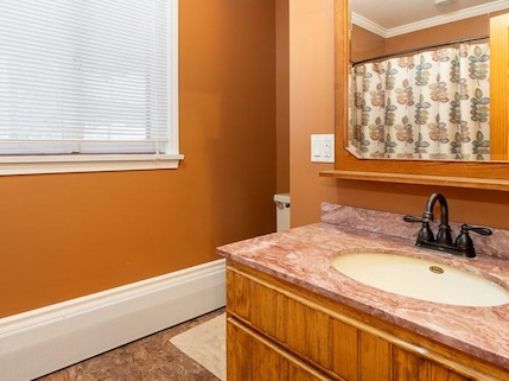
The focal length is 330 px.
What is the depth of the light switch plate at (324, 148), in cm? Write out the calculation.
Edge pixels: (322, 133), (322, 162)
Actual span: about 13.3 cm
Span in the image = 162 - 133 = 29 px
Depth = focal length * actual span / span in the image = 330 * 13.3 / 29 = 151.3 cm
